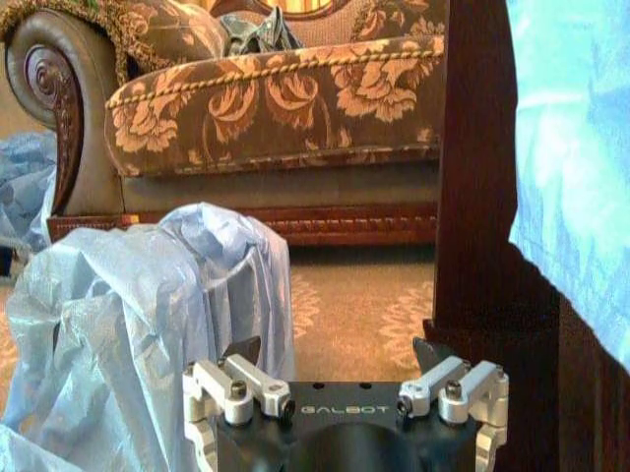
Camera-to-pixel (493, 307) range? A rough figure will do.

542 millimetres

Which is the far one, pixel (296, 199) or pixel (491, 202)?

pixel (296, 199)

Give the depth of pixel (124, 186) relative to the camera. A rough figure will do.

982 millimetres

